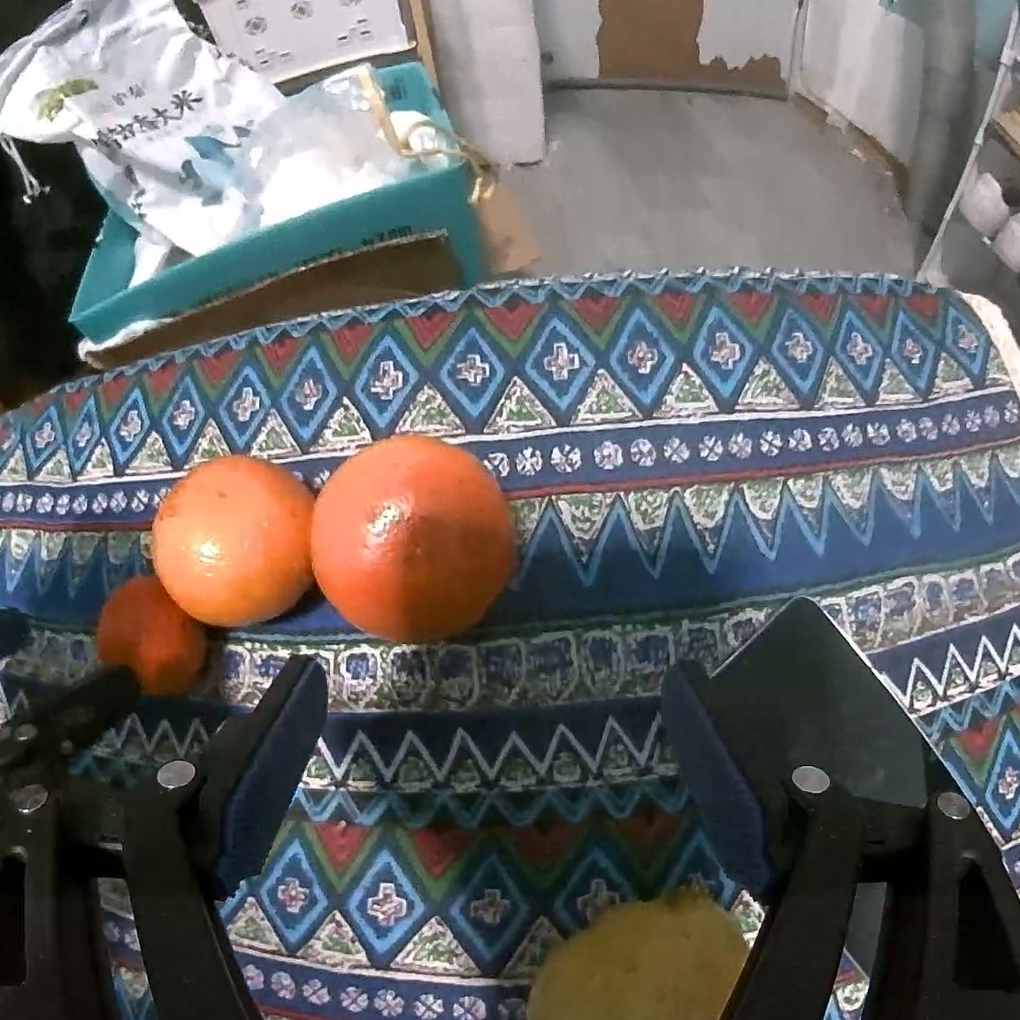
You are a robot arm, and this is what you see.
I'd like to know the width of the orange @ (413, 524). [inches] Return JSON.
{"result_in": 2.5}

How far away from the viewer does the teal box sit? [inches] Return JSON.
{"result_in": 13.7}

What's the depth to the orange @ (413, 524)? [inches] Return JSON.
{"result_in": 6.2}

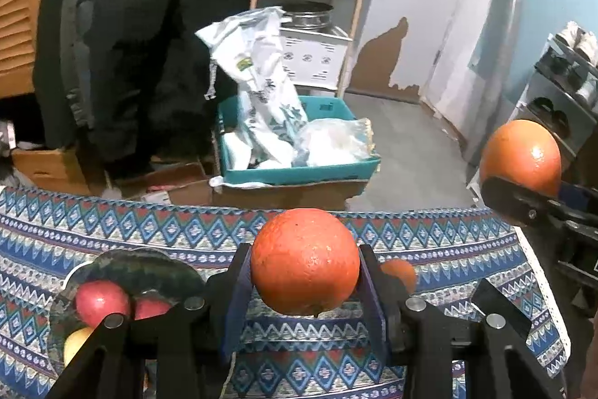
I'd like to know the width of the reddish orange @ (305, 256). [inches] Return JSON.
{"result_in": 1.6}

How far away from the viewer does the patterned cloth sit? [inches] Return JSON.
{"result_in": 9.8}

What's the depth to the reddish orange @ (305, 256)? [inches] Return JSON.
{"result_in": 3.8}

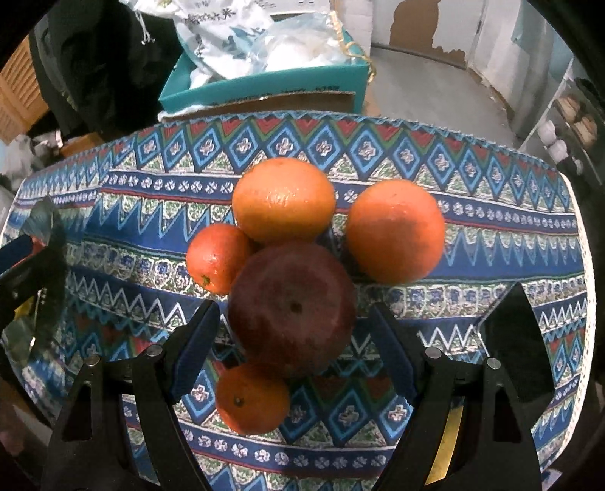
I'd like to know the width of the dark apple. [inches] Return JSON.
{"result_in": 2.4}

How far away from the viewer does the dark apple sit? [inches] Return JSON.
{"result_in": 3.9}

What's the depth to the patterned cloth? [inches] Return JSON.
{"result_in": 7.1}

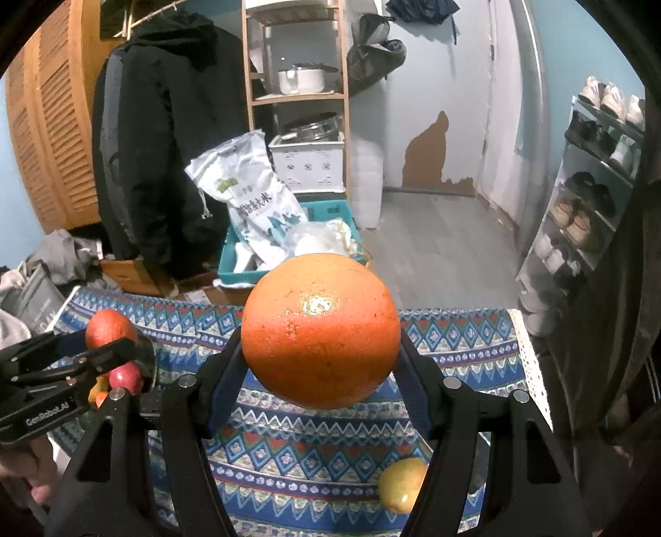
I'd like to know the width of the larger orange @ (320, 327). [inches] Return JSON.
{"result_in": 2.5}

How far away from the viewer does the larger orange @ (320, 327) sit? [inches] Return JSON.
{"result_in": 3.4}

What's the depth to the blue patterned cloth? [inches] Return JSON.
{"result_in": 10.3}

